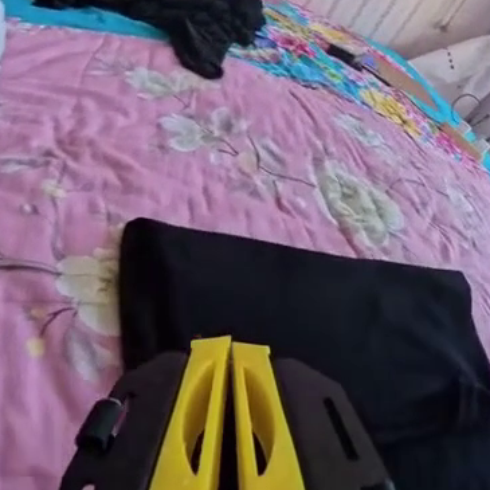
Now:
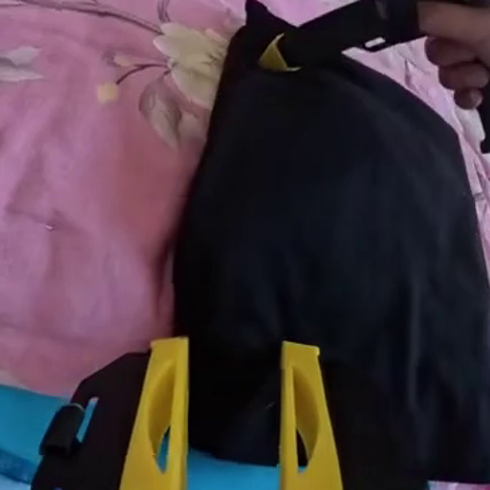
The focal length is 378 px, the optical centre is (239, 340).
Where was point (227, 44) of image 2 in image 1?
[117, 255]
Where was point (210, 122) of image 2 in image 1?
[121, 347]
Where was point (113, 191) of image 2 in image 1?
[66, 437]
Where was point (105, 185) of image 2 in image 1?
[60, 435]
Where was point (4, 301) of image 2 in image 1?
out of view
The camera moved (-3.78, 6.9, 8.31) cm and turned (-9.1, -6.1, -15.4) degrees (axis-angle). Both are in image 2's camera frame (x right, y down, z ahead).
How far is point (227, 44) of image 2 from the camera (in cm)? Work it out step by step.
In image 1: (117, 255)
Lens distortion: too large to triangulate
Depth by eye ≈ 21.6 cm
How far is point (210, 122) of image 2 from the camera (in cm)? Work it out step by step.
In image 1: (121, 347)
Lens distortion: too large to triangulate
Depth by eye ≈ 19.5 cm
